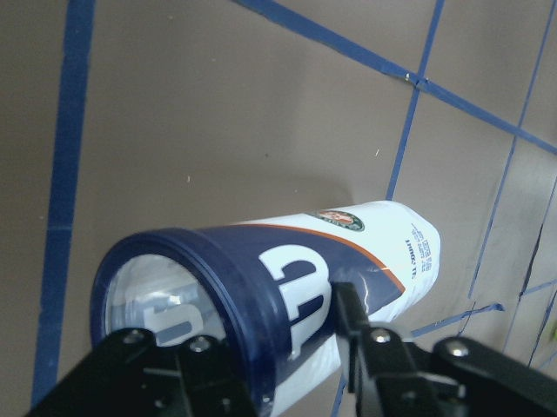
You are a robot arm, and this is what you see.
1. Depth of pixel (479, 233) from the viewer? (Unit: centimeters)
48.7 cm
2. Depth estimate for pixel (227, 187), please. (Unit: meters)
0.222 m
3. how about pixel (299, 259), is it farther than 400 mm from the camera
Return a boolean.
false
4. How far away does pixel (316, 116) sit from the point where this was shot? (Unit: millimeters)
252 mm
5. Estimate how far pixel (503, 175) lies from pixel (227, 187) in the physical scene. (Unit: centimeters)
39.7 cm
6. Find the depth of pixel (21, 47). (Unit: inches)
5.7 in
